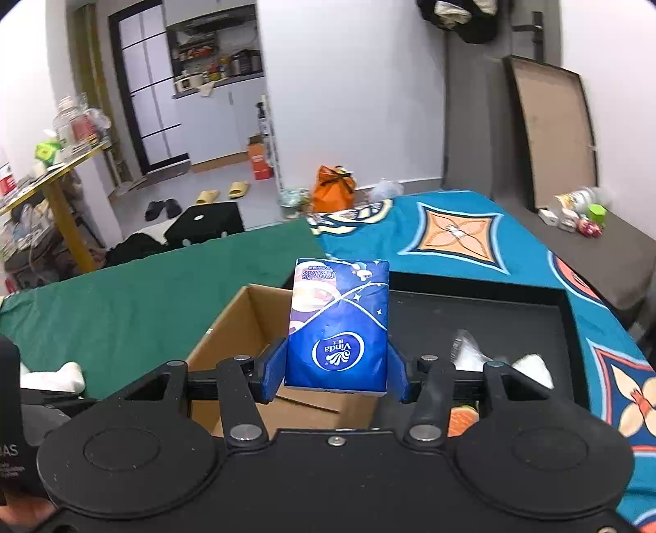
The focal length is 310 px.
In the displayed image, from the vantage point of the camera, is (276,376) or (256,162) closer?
(276,376)

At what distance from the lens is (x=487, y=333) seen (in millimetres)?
345

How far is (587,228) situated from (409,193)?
1.154 m

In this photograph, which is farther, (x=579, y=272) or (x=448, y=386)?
(x=579, y=272)

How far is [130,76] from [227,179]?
5.567 feet

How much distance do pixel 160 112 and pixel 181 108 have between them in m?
0.581

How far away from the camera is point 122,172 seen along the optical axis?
7.971 ft

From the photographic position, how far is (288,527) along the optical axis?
33mm

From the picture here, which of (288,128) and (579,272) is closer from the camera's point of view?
(579,272)

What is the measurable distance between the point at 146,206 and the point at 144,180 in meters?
0.754

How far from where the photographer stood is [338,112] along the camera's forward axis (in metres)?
1.320

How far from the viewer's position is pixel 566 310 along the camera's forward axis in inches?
12.67

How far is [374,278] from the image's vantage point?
0.445ft

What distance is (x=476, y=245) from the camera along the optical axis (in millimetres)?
489

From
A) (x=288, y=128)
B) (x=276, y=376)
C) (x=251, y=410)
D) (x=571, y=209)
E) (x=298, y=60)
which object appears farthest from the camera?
(x=288, y=128)

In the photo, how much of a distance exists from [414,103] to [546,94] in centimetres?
88.4

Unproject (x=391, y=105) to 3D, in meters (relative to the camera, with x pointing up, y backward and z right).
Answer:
(0.820, -1.344, 0.271)

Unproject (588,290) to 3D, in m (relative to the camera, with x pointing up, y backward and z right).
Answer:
(-0.031, -0.359, 0.393)

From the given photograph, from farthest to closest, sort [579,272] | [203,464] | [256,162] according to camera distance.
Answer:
[256,162]
[579,272]
[203,464]

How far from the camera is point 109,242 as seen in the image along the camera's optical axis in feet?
4.643

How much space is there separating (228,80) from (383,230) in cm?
228.2

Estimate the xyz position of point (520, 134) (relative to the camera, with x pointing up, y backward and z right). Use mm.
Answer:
(330, -592, 446)

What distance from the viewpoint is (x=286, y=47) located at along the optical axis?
1081 mm
